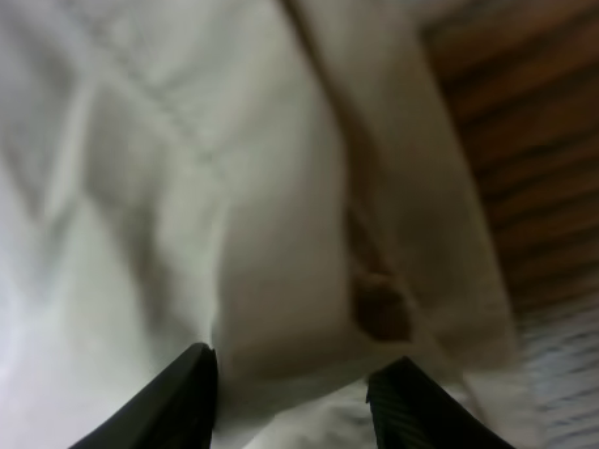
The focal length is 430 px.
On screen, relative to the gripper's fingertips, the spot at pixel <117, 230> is higher.
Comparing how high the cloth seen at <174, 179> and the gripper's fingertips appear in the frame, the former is higher.
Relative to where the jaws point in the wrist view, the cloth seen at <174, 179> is 3.8 cm up.
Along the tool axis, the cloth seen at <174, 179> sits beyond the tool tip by 1.7 cm.
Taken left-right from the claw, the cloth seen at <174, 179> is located 2.6 cm left.
